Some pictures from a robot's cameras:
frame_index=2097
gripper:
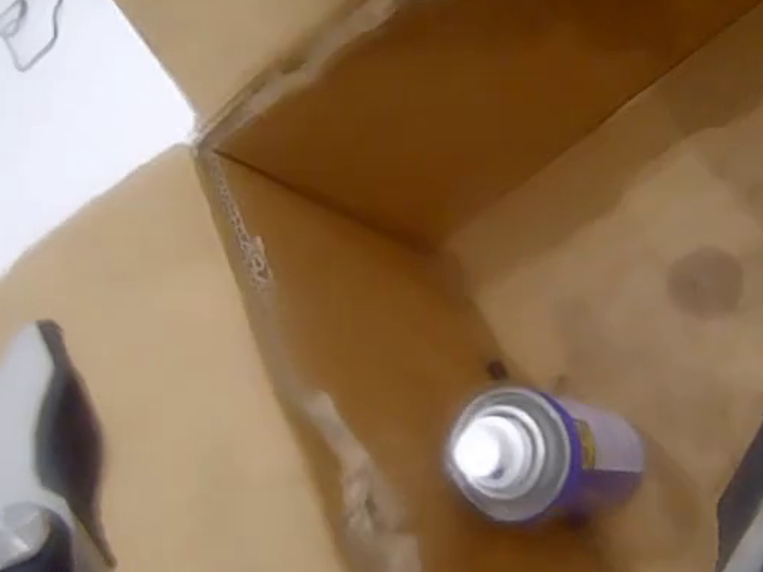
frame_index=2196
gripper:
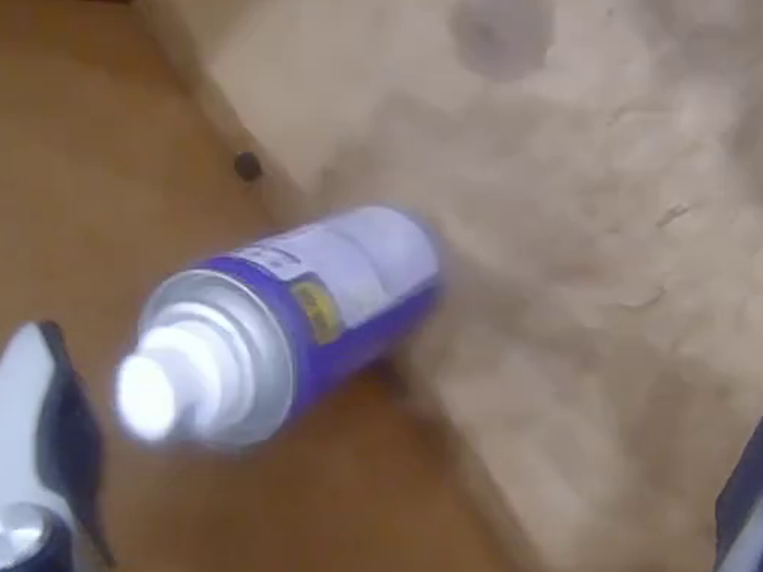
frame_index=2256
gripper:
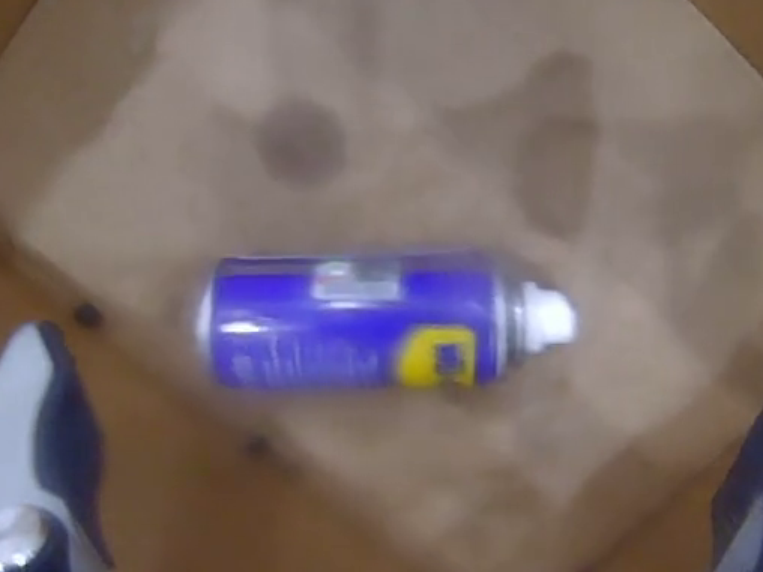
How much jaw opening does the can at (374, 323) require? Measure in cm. My estimate is 4.2 cm.
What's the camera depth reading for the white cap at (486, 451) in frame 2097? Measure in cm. 22.5 cm or so.
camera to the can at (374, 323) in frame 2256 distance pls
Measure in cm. Roughly 21.9 cm.
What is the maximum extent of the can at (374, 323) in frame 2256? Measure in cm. 12.1 cm end to end.
